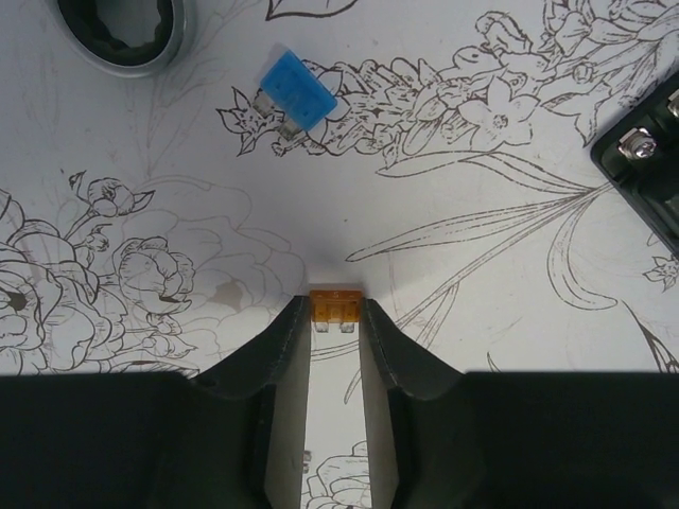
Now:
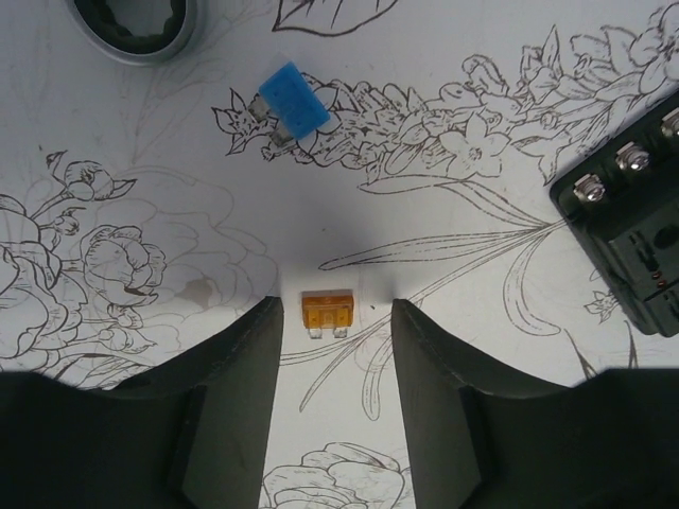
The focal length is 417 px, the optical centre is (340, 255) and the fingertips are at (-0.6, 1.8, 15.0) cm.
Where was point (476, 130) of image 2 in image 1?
[499, 96]
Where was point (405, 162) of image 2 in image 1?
[424, 140]
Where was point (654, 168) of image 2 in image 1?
out of view
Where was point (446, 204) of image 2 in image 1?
[473, 179]
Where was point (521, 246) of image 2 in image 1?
[563, 216]
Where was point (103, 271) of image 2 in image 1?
[137, 283]
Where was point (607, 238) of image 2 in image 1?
[662, 198]
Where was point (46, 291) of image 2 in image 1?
[89, 306]
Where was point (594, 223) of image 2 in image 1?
[646, 182]
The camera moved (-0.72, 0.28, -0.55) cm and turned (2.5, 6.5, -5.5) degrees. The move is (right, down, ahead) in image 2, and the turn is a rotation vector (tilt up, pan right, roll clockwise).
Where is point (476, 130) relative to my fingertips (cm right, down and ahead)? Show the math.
In image 1: (499, 96)
Lens distortion: small
Corrected for the turn = (499, 96) rotated by (-2.5, -6.5, 5.5) degrees = (458, 135)
Disparity in x = 458 − 476 = -18 px
Pixels from centre = 458 − 340 = 118 px
Depth = (focal length × move right − pixels from centre × move ahead) ÷ disparity = (417 × (-0.72) − 118 × (-0.55)) ÷ (-18) = (-300.24 − (-64.9)) ÷ (-18) = -235.34 ÷ (-18) = 13.1 cm
Right of the camera = (x − centre x) × depth ÷ focal length = (476 − 340) × 13.1 ÷ 417 = 4.3 cm
Down from the camera = (y − centre y) × depth ÷ focal length = (130 − 255) × 13.1 ÷ 417 = -3.9 cm
From the fingertips = (right, down, depth) − fingertips = (4.3, -3.9, 13.1) − (-0.6, 1.8, 15.0) = (4.9, -5.7, -1.9) cm
Is that point where the fingertips would close? no
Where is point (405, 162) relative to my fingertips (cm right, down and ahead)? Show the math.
In image 1: (424, 140)
Lens distortion: small
Corrected for the turn = (424, 140) rotated by (-2.5, -6.5, 5.5) degrees = (385, 167)
Disparity in x = 385 − 405 = -20 px
Pixels from centre = 385 − 340 = 45 px
Depth = (focal length × move right − pixels from centre × move ahead) ÷ disparity = (417 × (-0.72) − 45 × (-0.55)) ÷ (-20) = (-300.24 − (-24.75)) ÷ (-20) = -275.49 ÷ (-20) = 13.8 cm
Right of the camera = (x − centre x) × depth ÷ focal length = (405 − 340) × 13.8 ÷ 417 = 2.2 cm
Down from the camera = (y − centre y) × depth ÷ focal length = (162 − 255) × 13.8 ÷ 417 = -3.1 cm
From the fingertips = (right, down, depth) − fingertips = (2.2, -3.1, 13.8) − (-0.6, 1.8, 15.0) = (2.8, -4.9, -1.2) cm
Is that point where the fingertips would close? no
